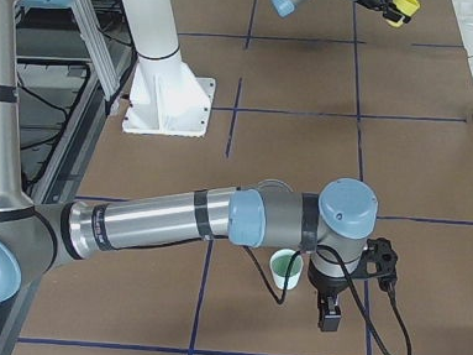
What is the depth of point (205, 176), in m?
1.317
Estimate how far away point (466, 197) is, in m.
1.274
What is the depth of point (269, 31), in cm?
172.1
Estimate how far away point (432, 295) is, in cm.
110.4
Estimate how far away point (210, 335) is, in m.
1.044
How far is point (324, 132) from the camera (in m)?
1.419
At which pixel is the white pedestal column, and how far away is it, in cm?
(164, 95), 136.9 cm
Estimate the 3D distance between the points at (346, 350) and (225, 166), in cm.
63.5
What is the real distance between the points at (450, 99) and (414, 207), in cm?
48.4
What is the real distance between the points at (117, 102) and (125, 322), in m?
0.748
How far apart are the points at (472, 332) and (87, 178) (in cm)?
109.2
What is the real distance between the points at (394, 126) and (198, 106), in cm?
62.7
